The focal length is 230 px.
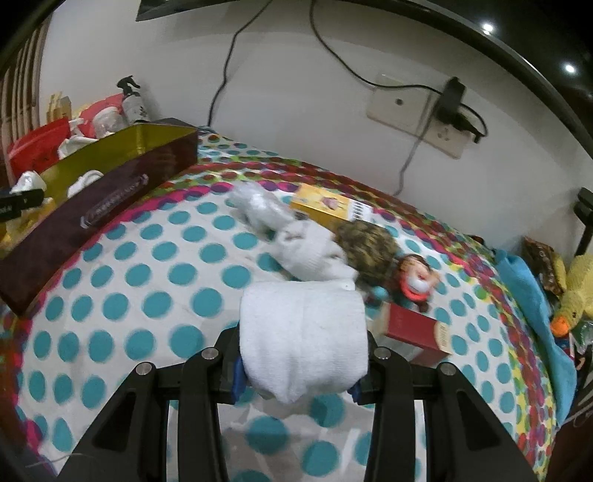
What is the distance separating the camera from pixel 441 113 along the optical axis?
0.226m

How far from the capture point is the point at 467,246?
1.020ft

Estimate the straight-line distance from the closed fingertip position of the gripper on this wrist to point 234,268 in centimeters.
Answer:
8.0

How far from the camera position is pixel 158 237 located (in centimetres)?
19.0

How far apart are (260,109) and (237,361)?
1.391 ft

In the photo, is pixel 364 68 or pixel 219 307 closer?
pixel 219 307

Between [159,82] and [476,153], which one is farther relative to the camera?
[159,82]

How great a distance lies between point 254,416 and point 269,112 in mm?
437

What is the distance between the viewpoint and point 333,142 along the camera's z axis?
0.360m

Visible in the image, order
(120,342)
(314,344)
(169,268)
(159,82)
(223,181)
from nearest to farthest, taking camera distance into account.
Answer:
1. (314,344)
2. (120,342)
3. (169,268)
4. (223,181)
5. (159,82)

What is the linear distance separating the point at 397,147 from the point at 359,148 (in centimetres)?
6.6

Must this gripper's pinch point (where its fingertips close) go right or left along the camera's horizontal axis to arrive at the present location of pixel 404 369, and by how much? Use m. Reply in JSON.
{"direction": "right", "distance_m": 0.037}

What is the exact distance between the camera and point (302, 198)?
0.232 meters

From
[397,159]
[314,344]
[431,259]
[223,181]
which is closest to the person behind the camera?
[314,344]

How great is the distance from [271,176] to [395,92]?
0.792 feet

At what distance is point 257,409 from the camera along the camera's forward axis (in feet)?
0.356

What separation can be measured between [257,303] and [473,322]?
0.241 meters

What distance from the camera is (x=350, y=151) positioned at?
35.8 centimetres

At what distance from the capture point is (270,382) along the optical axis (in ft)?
0.241

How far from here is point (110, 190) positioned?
169 mm

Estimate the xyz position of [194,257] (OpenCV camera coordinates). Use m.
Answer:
(-0.088, 0.004, 0.184)

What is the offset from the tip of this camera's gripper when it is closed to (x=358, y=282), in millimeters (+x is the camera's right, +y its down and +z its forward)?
(56, -9, 71)

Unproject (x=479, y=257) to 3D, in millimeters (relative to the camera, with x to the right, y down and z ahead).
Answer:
(312, 9, 298)

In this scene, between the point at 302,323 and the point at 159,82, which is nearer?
the point at 302,323

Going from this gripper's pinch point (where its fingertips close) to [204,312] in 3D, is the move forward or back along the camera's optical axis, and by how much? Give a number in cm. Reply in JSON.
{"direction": "forward", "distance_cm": 2.0}

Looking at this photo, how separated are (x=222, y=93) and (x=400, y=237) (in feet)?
1.384

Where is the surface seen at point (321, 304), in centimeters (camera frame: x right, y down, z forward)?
(1.0, 2.0, 8.4)
